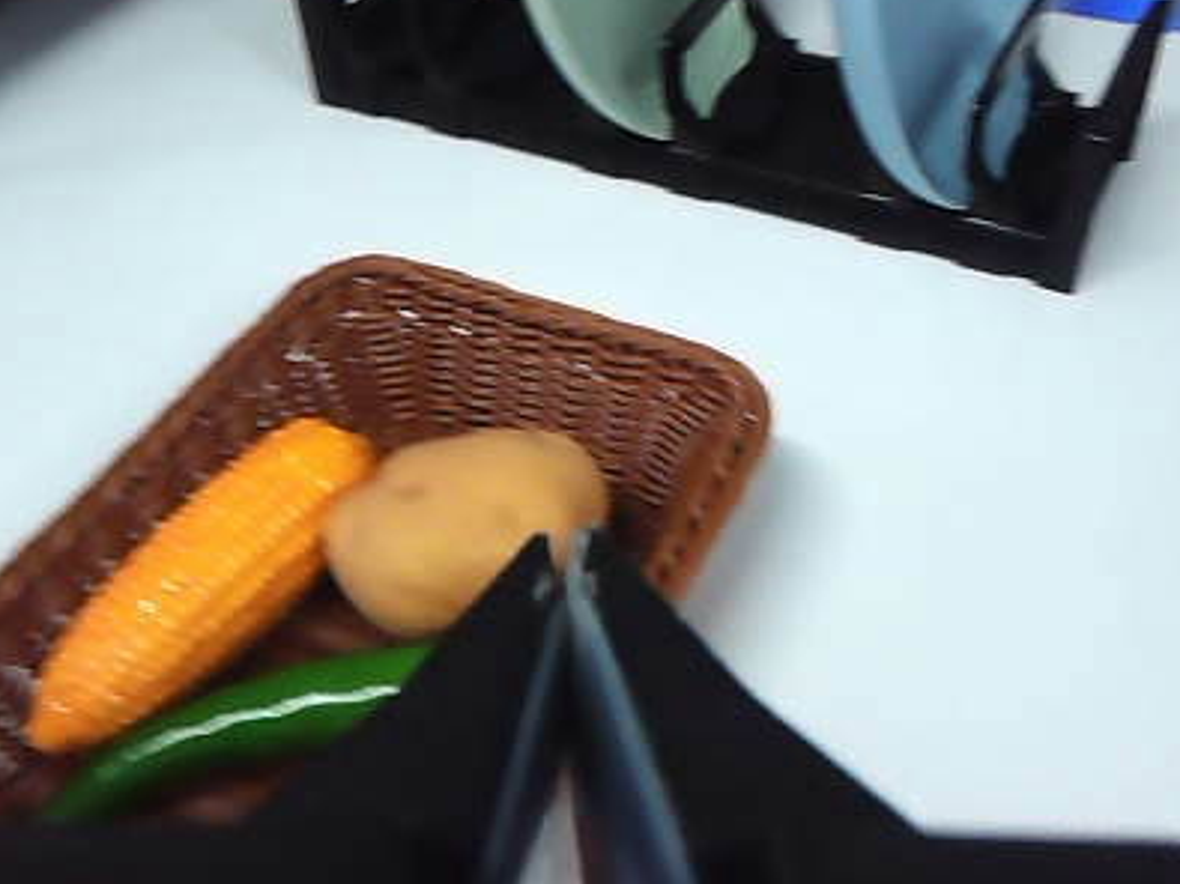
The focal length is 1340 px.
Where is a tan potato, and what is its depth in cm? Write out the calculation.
Pixel: (446, 509)
Endpoints: (341, 584), (577, 447)
Apparent size = sqrt((577 - 341)^2 + (584 - 447)^2) = 273 px
Physical size ≈ 8.4 cm
Depth = focal length * physical size / apparent size = 1340 * 8.4 / 273 = 41.2 cm
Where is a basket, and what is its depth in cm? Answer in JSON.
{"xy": [401, 350], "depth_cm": 51.5}
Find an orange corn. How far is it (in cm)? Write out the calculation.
Pixel: (228, 565)
Endpoints: (45, 747), (357, 435)
Apparent size = sqrt((357 - 45)^2 + (747 - 435)^2) = 441 px
Physical size ≈ 13.1 cm
Depth = focal length * physical size / apparent size = 1340 * 13.1 / 441 = 39.8 cm
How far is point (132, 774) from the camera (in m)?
0.389
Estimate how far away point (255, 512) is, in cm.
42.7
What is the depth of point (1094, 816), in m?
0.399
